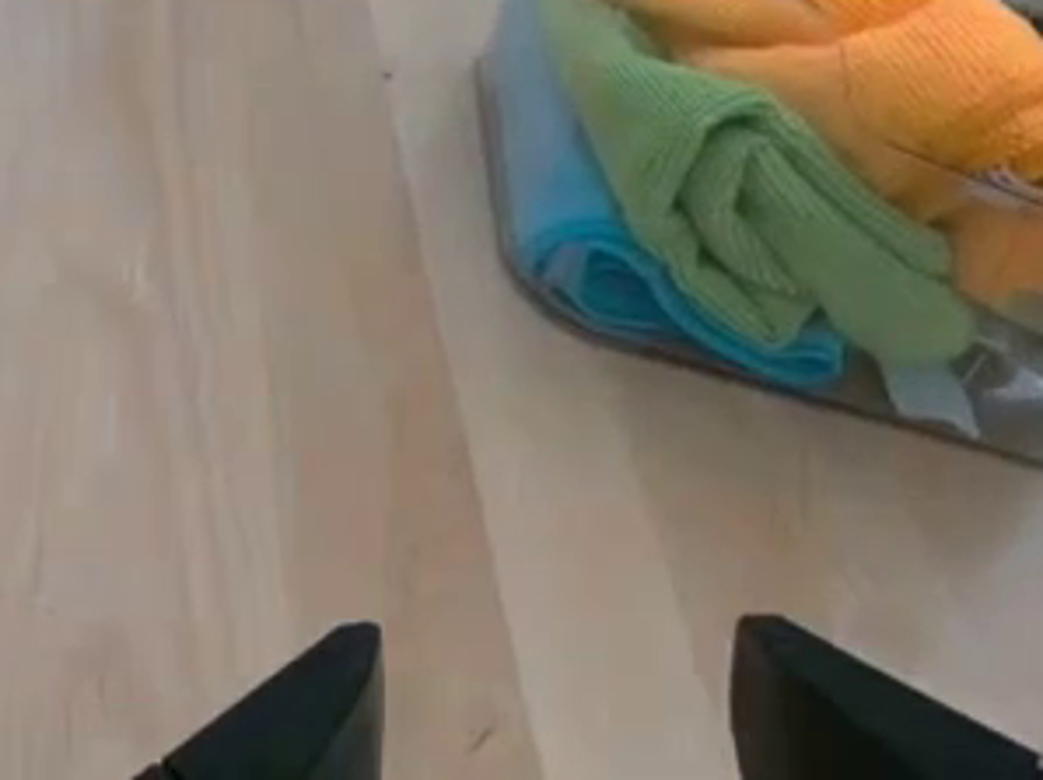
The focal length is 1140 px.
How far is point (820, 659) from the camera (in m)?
0.094
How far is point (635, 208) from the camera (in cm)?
27.8
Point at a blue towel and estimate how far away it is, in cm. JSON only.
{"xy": [600, 278], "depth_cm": 29.8}
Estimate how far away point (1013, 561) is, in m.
0.332
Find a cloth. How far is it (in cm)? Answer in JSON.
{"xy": [785, 250], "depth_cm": 28.5}
